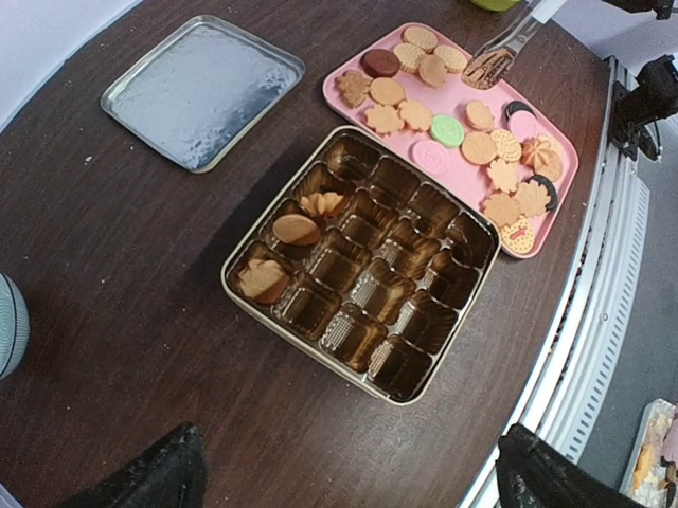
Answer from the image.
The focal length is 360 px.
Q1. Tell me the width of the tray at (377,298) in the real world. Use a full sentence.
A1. From the image, the width of the tray at (377,298) is estimated at 180 millimetres.

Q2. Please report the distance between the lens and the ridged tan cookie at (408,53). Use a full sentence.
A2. In camera coordinates, the ridged tan cookie at (408,53) has a depth of 395 millimetres.

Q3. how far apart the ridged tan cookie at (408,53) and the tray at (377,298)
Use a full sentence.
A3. A string stretched from the ridged tan cookie at (408,53) to the tray at (377,298) would measure 313 millimetres.

